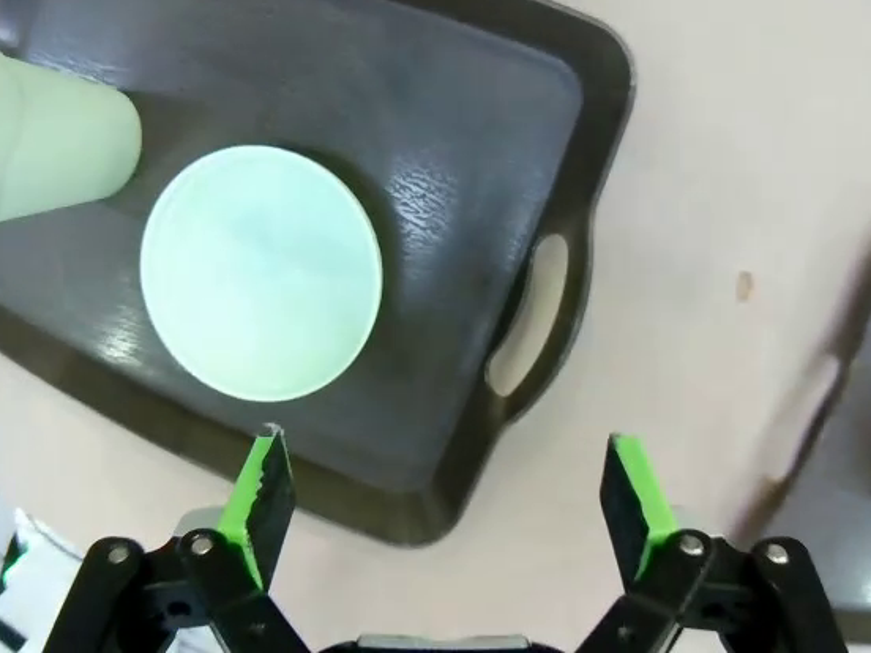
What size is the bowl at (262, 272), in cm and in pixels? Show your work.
Real size ~ 11.4 cm
Edge pixels: (261, 145), (261, 401)
Size in pixels = 401 - 145 = 256 px
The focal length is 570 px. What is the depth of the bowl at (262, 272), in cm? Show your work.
Depth = focal length * real size / size in pixels = 570 * 11.4 / 256 = 25.4 cm
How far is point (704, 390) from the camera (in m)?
0.289
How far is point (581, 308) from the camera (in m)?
0.249
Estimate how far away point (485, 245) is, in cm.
28.3
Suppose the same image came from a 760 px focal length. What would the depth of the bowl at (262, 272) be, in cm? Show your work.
Depth = focal length * real size / size in pixels = 760 * 11.4 / 256 = 33.8 cm
